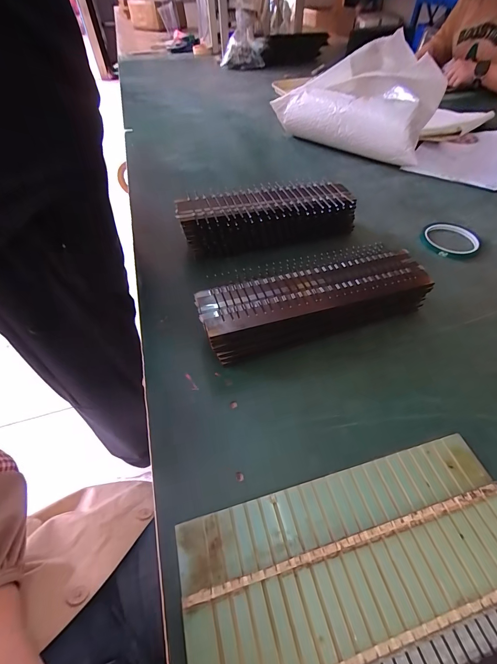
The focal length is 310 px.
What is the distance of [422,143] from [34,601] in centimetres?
105.8

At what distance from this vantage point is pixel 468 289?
0.428m

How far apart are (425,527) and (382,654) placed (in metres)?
0.086

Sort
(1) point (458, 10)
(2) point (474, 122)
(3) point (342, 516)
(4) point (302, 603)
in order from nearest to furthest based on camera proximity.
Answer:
(4) point (302, 603), (3) point (342, 516), (2) point (474, 122), (1) point (458, 10)

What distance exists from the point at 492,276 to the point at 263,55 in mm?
1365

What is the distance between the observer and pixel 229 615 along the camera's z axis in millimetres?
213

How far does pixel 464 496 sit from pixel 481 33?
1413 mm

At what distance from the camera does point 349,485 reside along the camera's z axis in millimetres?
266

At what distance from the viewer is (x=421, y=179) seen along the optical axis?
25.40 inches

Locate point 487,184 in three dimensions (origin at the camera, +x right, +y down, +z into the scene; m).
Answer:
(0.493, -0.304, 0.615)

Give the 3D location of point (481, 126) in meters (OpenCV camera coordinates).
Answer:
(0.591, -0.519, 0.752)

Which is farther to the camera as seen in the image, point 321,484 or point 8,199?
point 8,199

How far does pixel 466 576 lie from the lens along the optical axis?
0.729ft

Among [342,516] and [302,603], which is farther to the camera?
[342,516]

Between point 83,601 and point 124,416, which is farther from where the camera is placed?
point 124,416

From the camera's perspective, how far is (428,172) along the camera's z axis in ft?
2.190

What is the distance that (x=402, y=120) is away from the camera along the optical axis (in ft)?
2.008

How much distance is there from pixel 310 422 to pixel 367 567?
0.117m

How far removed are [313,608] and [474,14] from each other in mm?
1629

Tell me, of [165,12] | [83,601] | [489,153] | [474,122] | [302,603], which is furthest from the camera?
[165,12]

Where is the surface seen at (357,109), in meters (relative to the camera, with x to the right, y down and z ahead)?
(0.239, -0.488, 0.657)

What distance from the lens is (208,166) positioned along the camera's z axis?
690 millimetres

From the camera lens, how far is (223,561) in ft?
0.774
